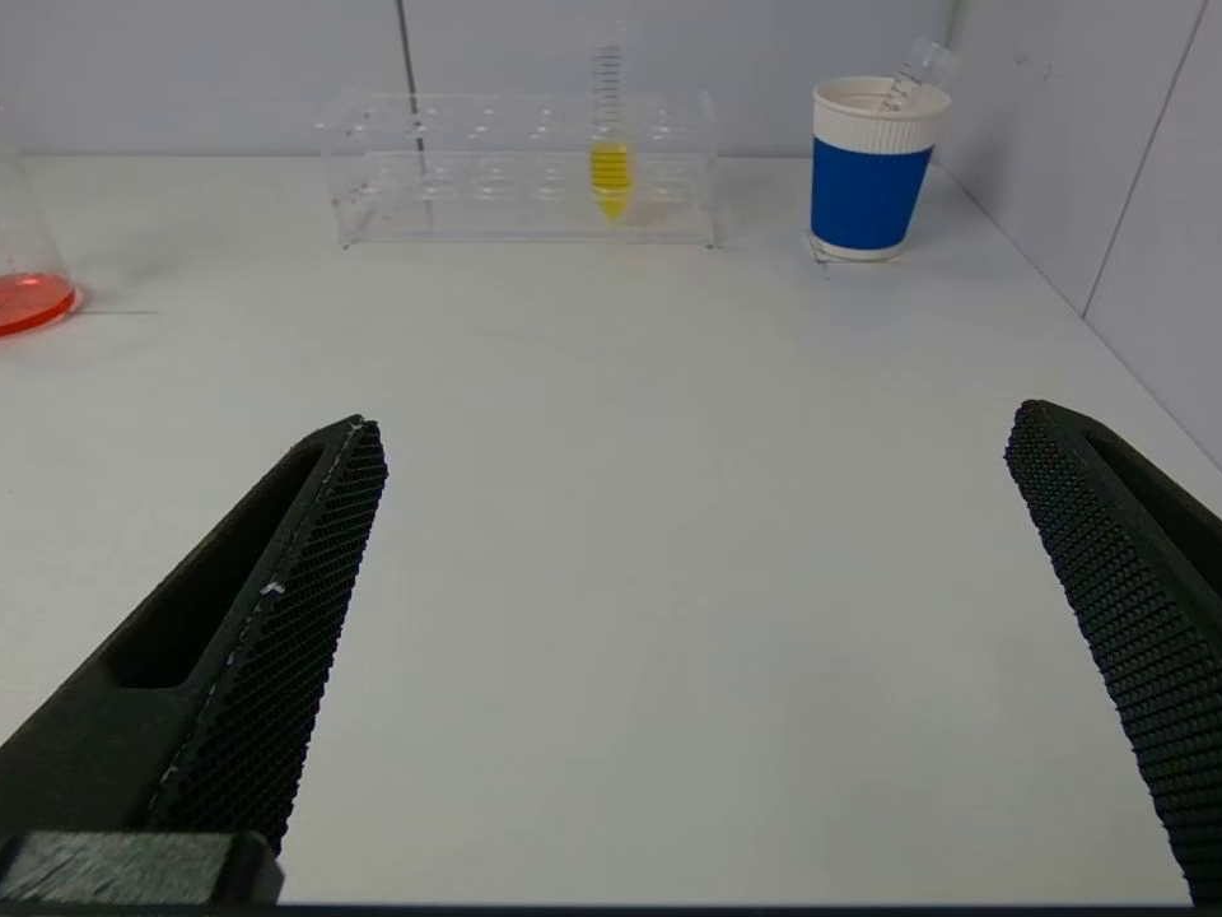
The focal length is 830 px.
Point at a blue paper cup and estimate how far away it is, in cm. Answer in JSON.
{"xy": [872, 142], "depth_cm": 45.6}
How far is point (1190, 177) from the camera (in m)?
0.366
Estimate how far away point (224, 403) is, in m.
0.382
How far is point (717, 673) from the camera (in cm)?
26.7
